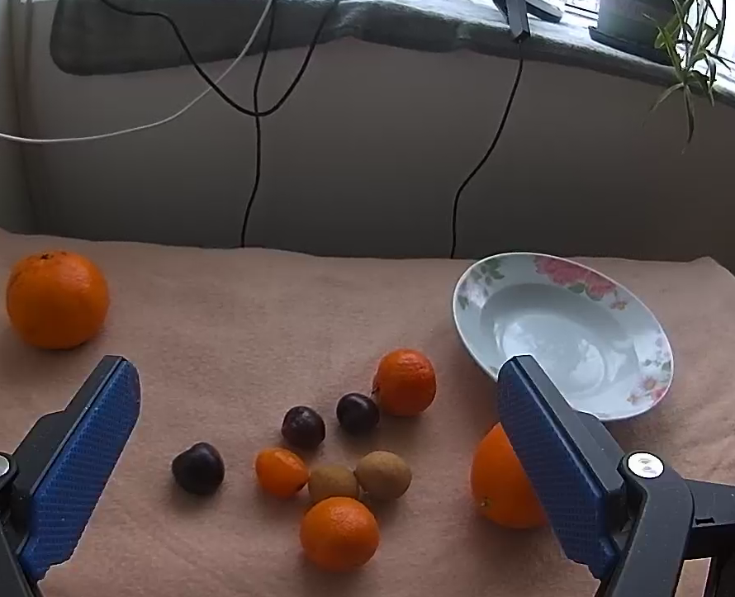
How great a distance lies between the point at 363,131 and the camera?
1.663 feet

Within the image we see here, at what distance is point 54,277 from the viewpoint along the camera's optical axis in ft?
0.90

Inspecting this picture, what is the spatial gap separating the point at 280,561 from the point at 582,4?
1441 millimetres

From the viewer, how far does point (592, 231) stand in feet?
2.14

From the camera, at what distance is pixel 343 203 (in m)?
0.55

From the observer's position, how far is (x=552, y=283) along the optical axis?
0.41 meters

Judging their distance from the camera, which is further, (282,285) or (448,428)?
(282,285)

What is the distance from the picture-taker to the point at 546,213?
61.6 centimetres

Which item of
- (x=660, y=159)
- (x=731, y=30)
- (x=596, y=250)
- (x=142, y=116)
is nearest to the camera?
(x=142, y=116)

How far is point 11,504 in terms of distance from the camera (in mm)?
64

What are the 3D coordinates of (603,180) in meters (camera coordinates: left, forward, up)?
(-0.313, 0.603, 0.144)

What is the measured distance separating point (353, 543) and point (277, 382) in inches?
5.15

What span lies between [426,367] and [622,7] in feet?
1.91

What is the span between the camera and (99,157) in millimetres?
478

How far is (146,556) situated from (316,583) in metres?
0.08

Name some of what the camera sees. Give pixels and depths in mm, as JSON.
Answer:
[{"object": "floral plate", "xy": [630, 376], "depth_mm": 340}, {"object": "big orange", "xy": [56, 287], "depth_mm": 274}, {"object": "small kumquat", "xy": [281, 471], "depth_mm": 247}, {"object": "mandarin", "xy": [405, 382], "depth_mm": 290}]

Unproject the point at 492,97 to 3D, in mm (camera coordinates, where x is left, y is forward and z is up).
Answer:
(-140, 508, 213)

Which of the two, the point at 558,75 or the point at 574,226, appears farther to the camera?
the point at 574,226
